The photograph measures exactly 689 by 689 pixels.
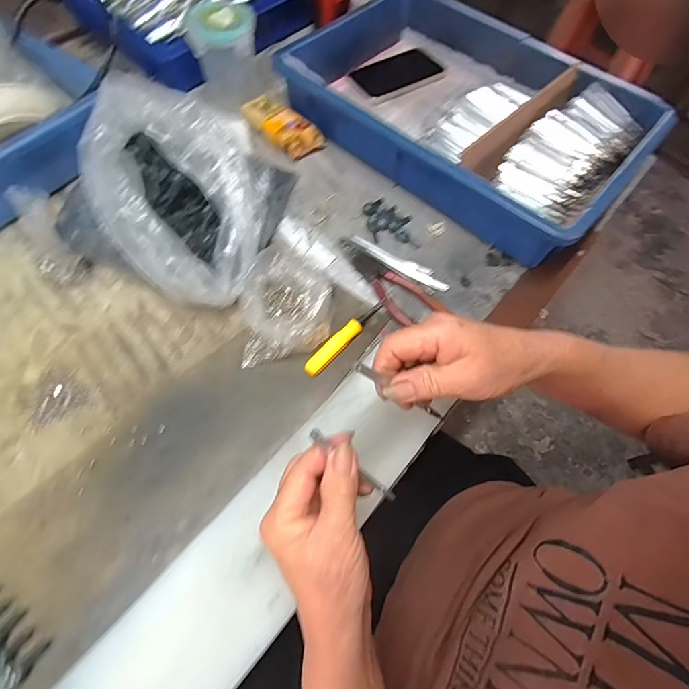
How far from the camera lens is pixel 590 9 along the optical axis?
1334 mm

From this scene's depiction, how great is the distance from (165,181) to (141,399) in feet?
0.777

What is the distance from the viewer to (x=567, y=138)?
0.466m

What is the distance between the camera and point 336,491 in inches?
9.44

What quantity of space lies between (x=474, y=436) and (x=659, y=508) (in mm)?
830

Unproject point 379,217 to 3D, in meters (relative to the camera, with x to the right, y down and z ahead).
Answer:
(0.042, -0.152, 0.474)

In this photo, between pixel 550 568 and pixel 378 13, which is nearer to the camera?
pixel 550 568

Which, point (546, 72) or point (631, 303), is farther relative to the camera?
point (631, 303)

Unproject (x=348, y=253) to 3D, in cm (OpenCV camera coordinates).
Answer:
(0.5, -10.5, 45.4)

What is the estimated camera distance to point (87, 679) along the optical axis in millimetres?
270

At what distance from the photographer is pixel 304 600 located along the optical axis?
223 mm

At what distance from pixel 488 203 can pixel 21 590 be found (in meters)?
0.528

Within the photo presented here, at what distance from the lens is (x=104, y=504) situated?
1.073 ft

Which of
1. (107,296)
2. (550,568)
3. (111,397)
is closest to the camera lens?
(550,568)

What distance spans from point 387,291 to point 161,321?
0.240 meters

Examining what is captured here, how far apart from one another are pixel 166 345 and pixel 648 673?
40.9 centimetres

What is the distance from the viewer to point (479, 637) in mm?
245

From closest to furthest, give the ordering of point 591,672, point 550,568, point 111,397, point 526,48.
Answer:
1. point 591,672
2. point 550,568
3. point 111,397
4. point 526,48

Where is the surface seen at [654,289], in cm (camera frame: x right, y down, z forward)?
(93.2, -16.5, 118.6)

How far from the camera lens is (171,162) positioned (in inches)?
16.41

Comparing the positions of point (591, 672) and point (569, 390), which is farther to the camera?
point (569, 390)

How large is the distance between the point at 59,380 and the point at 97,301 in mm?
89

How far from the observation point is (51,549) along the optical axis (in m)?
0.309
